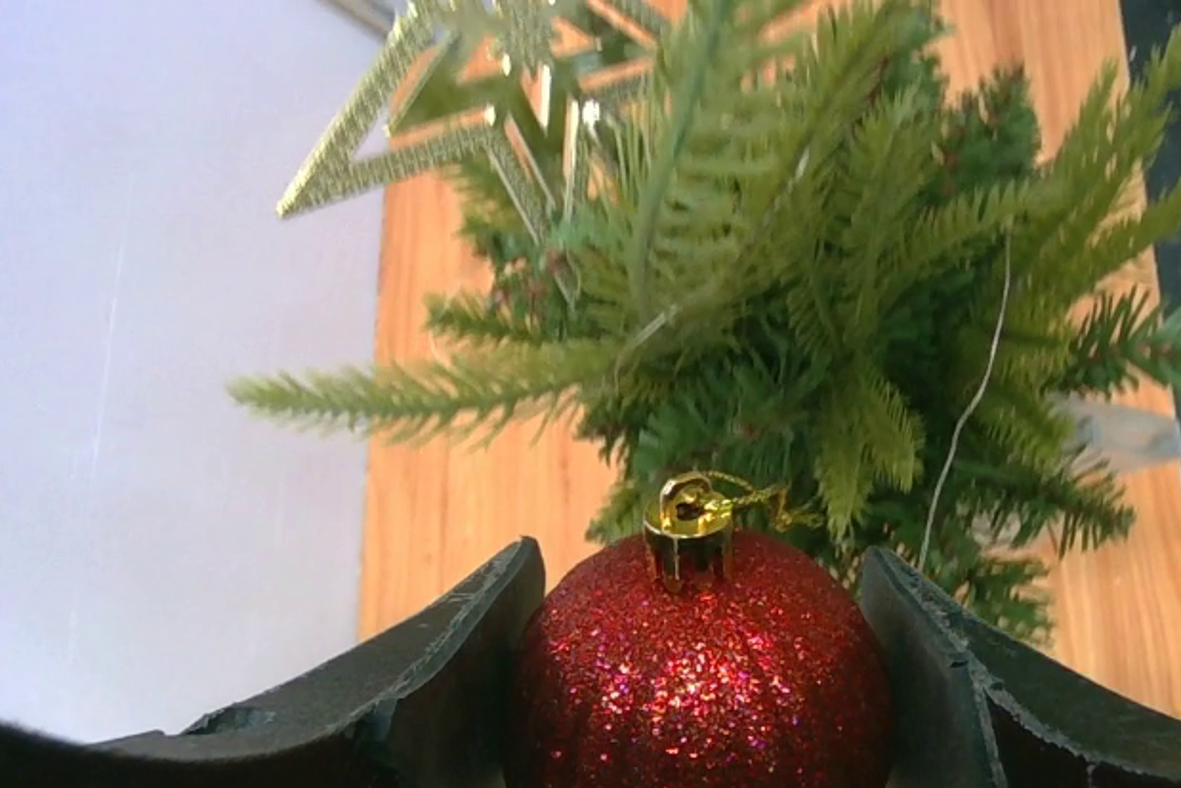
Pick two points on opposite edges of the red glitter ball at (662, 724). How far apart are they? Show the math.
Actual size ≈ 5.1 cm
Edge pixels: (508, 724), (891, 724)
Apparent size = 891 − 508 = 383 px
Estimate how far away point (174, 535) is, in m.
0.664
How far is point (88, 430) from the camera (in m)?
0.621
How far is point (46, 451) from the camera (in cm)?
59.8
